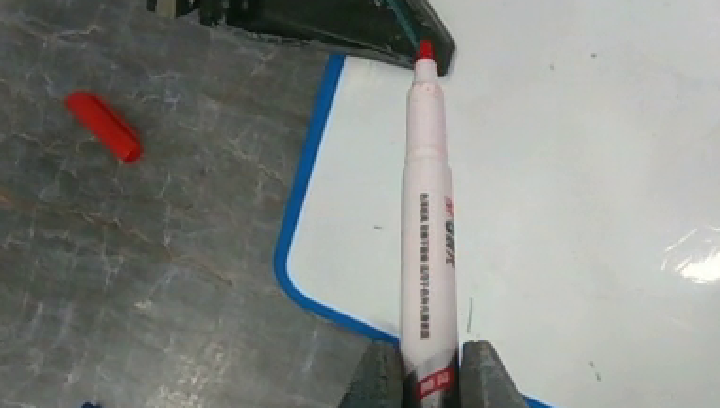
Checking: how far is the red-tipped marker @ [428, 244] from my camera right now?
148mm.
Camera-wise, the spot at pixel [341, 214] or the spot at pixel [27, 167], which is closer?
The spot at pixel [341, 214].
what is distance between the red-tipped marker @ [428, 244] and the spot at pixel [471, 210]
181mm.
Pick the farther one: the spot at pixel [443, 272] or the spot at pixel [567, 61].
The spot at pixel [567, 61].
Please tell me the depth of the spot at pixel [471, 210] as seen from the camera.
326mm.
